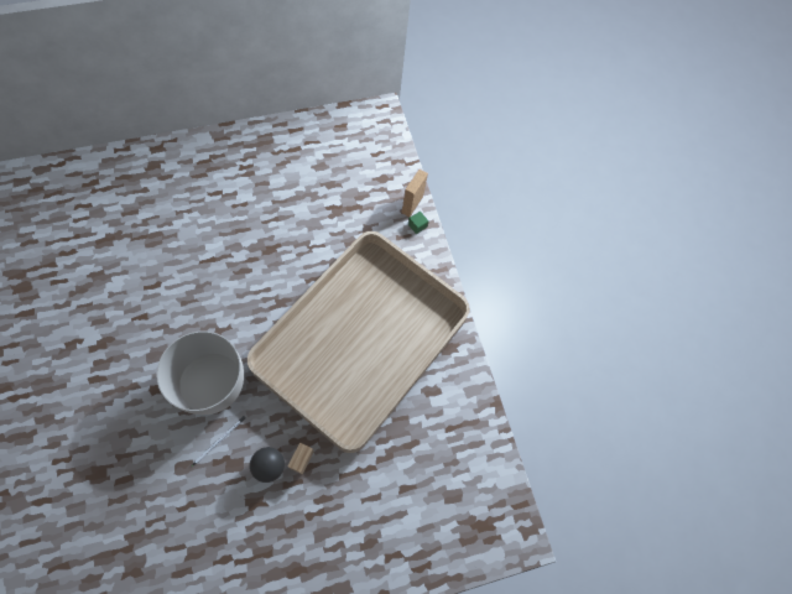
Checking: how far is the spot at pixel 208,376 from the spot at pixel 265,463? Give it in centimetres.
22 centimetres

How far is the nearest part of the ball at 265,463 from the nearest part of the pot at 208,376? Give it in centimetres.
10 centimetres

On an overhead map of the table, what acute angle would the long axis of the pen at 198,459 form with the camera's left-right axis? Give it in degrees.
46 deg

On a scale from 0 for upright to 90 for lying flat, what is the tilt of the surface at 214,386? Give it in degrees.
90 deg

